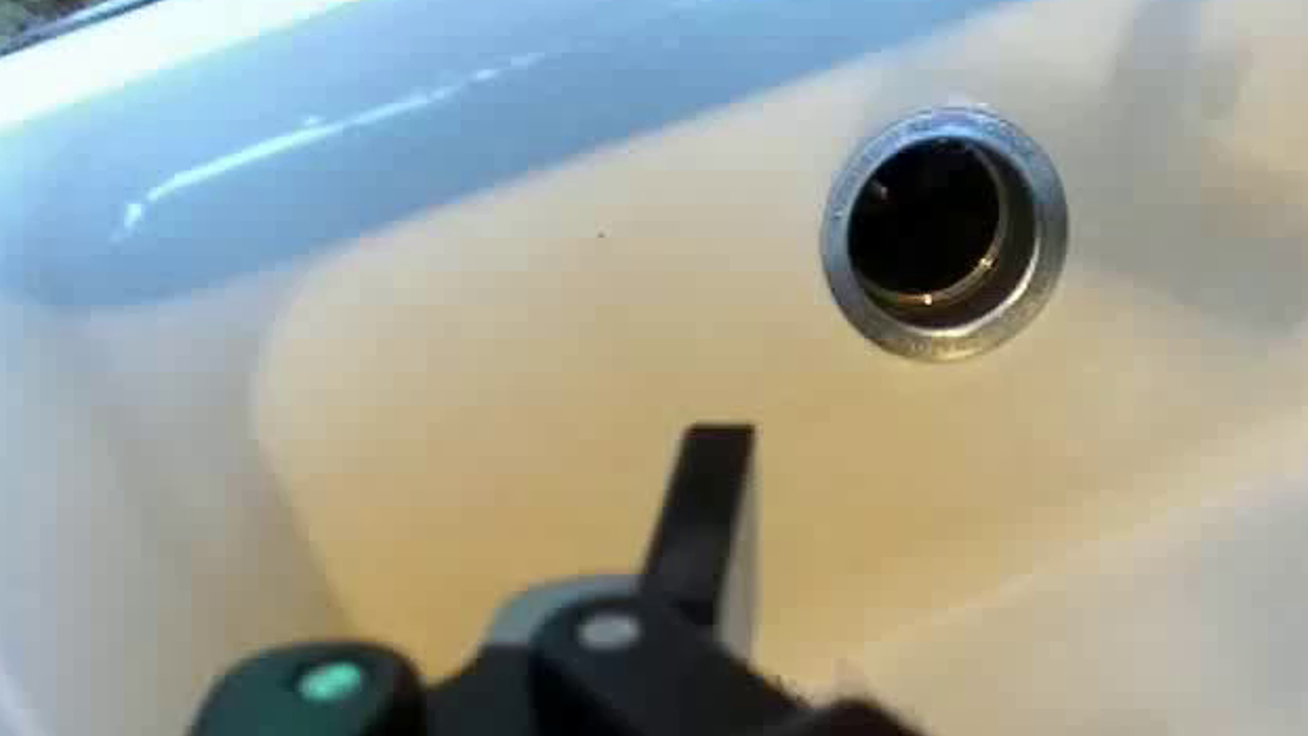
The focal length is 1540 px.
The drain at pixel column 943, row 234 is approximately 4.4 inches in width.
